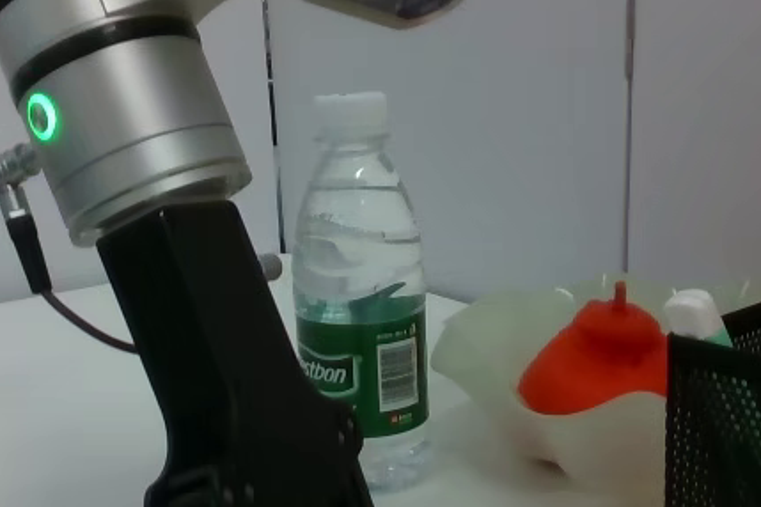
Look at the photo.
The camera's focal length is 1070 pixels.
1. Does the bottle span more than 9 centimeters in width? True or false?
False.
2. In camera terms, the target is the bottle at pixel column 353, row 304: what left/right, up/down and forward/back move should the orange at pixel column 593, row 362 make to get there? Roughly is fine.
Left 11 centimeters / up 3 centimeters / back 3 centimeters.
